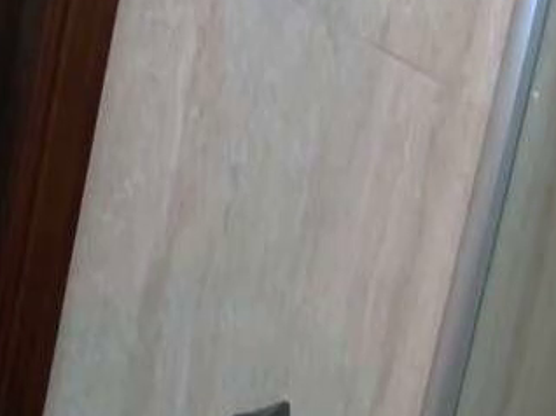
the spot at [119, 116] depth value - 0.589 meters
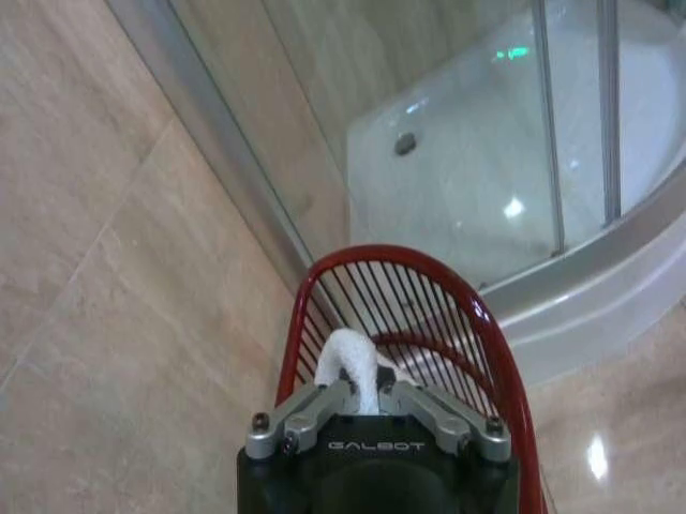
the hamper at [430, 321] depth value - 0.364 meters
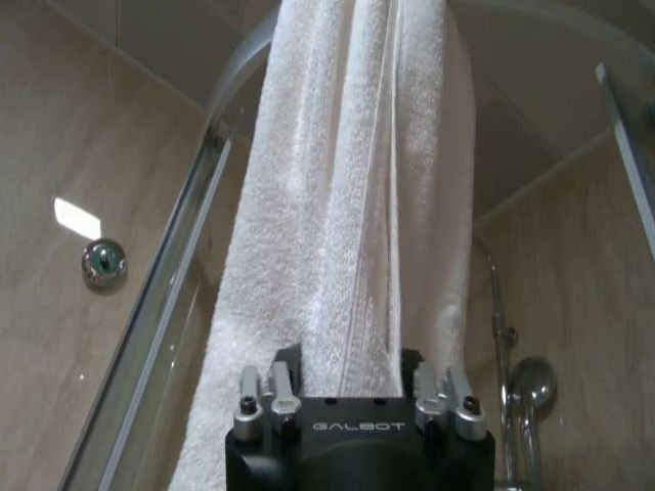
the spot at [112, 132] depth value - 0.874 meters
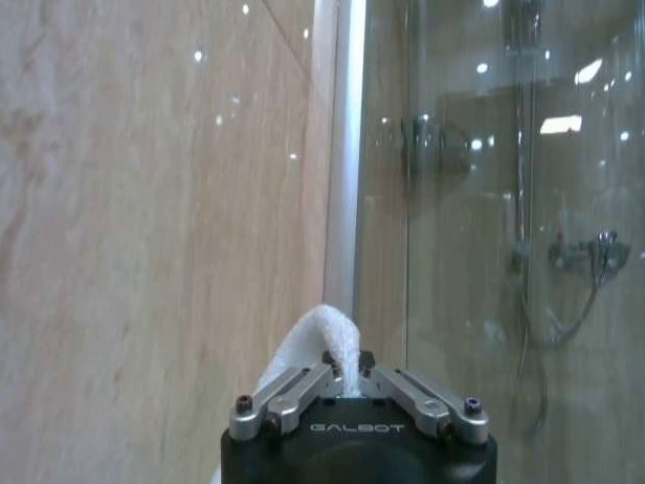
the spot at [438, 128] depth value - 1.236 meters
